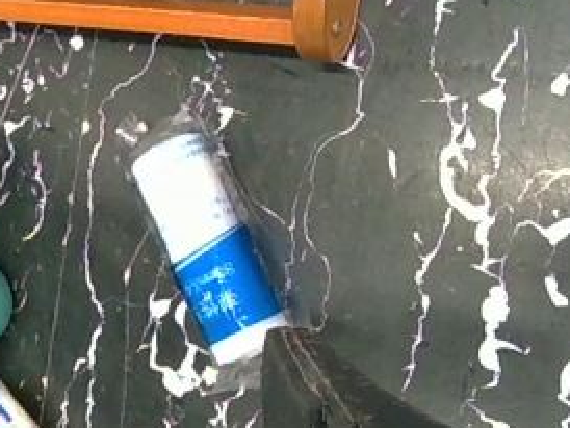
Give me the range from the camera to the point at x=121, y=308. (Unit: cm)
~33.3cm
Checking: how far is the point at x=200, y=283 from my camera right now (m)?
~0.290m
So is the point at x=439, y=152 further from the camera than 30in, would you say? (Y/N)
N
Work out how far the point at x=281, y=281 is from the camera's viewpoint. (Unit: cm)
~31.2cm
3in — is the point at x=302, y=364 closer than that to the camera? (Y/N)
N
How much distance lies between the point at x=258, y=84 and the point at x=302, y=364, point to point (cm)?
~21.0cm
